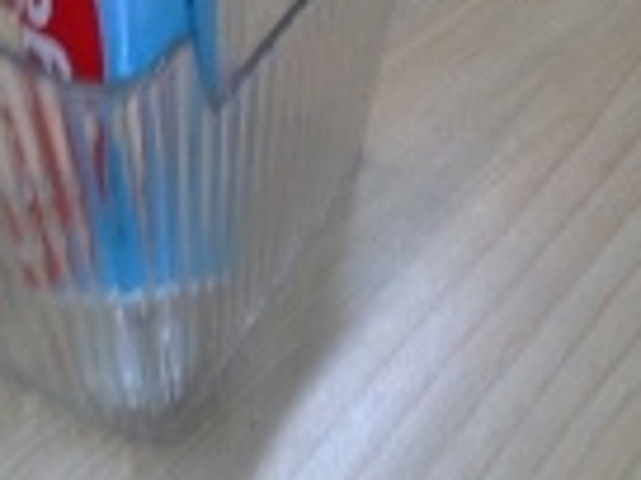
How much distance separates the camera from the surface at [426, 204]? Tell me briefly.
About 9.9 inches.
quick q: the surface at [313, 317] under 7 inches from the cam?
nope
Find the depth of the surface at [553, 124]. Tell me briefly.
About 10.6 inches from the camera.
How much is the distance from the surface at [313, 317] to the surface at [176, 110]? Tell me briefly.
approx 3.3 inches
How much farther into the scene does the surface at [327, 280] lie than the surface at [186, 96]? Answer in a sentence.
The gap is 3.2 inches.
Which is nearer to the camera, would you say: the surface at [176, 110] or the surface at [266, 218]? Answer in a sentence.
Pretty sure it's the surface at [176, 110].
